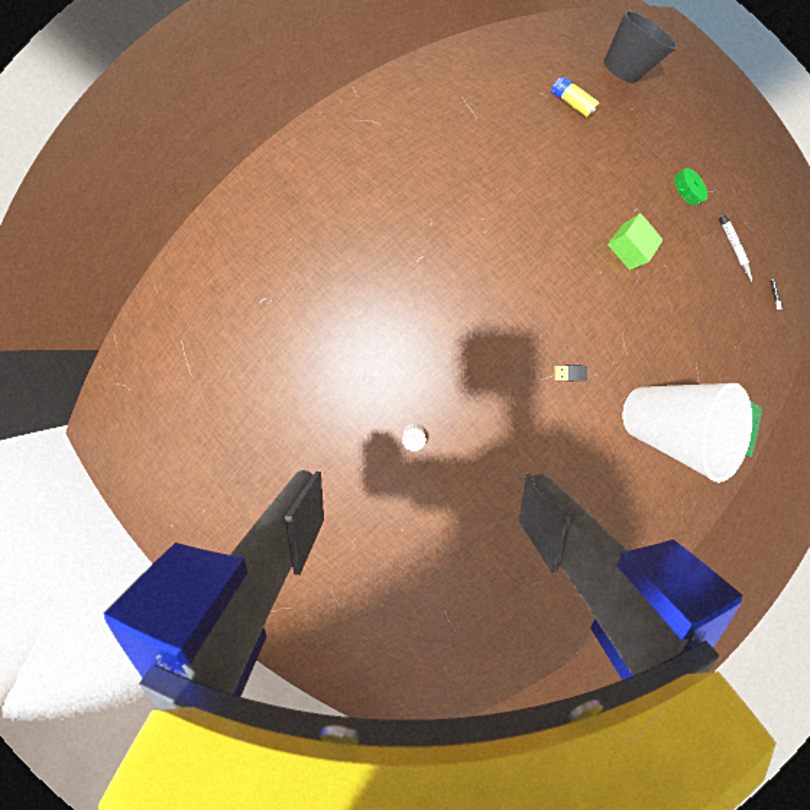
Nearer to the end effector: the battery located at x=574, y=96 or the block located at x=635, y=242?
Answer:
The block
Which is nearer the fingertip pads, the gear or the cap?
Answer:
The cap
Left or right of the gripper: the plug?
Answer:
Right
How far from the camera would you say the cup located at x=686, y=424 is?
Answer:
6.5 inches
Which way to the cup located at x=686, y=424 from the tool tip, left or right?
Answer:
Right
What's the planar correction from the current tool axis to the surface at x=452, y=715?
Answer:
2.4 inches right / 16.9 inches down
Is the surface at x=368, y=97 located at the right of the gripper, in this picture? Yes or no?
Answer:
No
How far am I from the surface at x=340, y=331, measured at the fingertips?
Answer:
6.9 inches
